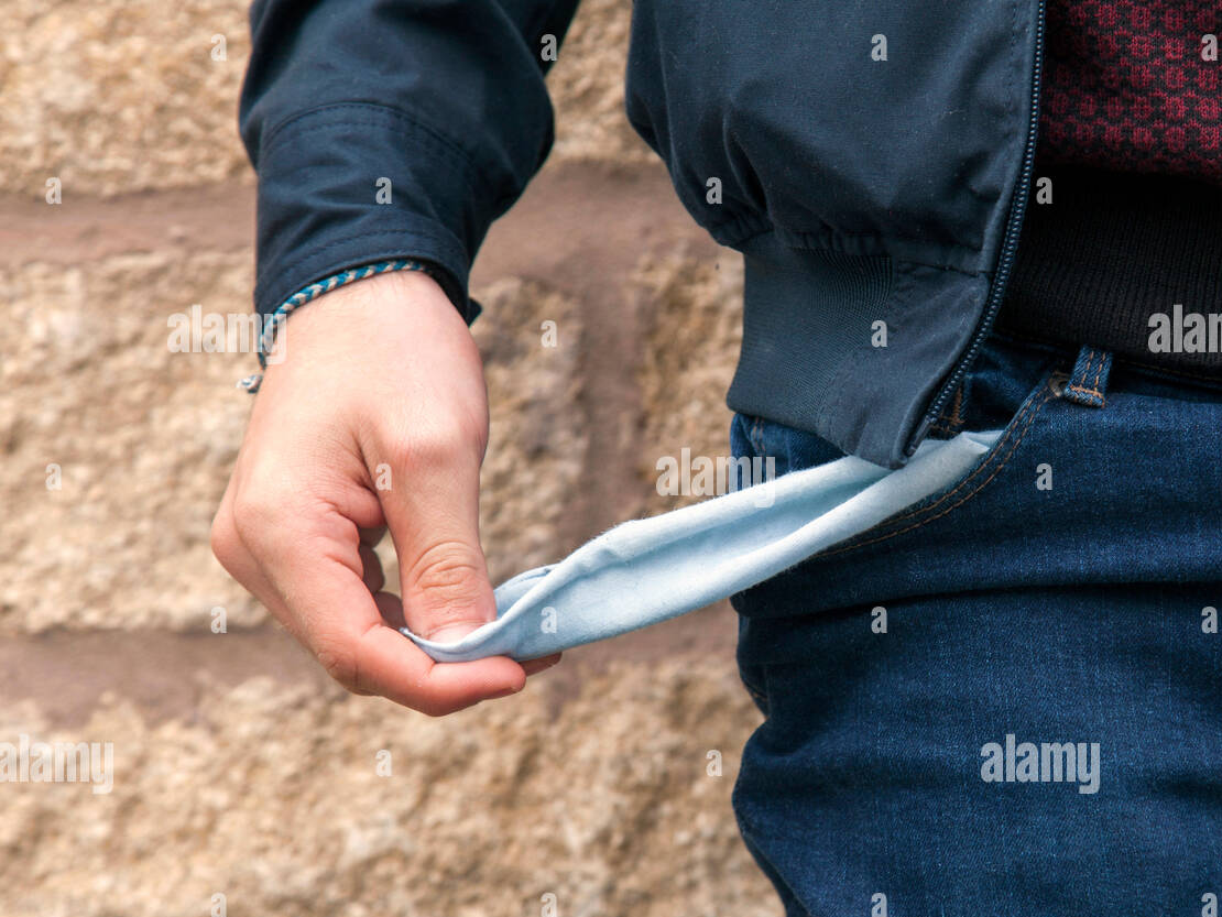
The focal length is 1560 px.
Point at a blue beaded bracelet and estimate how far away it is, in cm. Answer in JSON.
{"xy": [309, 296], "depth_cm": 56.2}
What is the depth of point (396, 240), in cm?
56.4
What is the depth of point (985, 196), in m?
0.508
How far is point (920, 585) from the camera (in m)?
0.557
